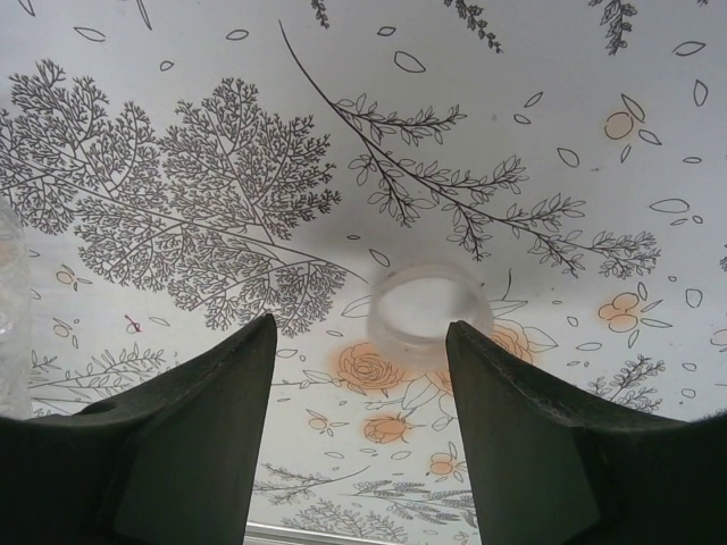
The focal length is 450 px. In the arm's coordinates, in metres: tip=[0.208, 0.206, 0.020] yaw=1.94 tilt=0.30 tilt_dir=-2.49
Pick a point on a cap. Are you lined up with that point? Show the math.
Cap: at (431, 310)
Going straight down, the gripper lands at: (363, 307)
Gap right in the image ~ 0.023 m
Gap up in the image ~ 0.000 m
Image right, in the arm's axes = (cos(yaw), sin(yaw)) = (cos(1.94), sin(1.94)) = (-0.361, 0.933)
Image up, in the arm's axes = (-sin(yaw), cos(yaw)) = (-0.933, -0.361)
Move = gap right * image right + gap up * image up = 0.023 * (-0.361, 0.933) + 0.000 * (-0.933, -0.361) = (-0.008, 0.021) m
Goal = tip + move = (0.208, 0.206) + (-0.008, 0.021) = (0.200, 0.227) m
Distance to move = sqrt((-0.008)**2 + 0.021**2) = 0.022 m
Lined up (within 0.02 m)? 0.022 >= 0.02, so no
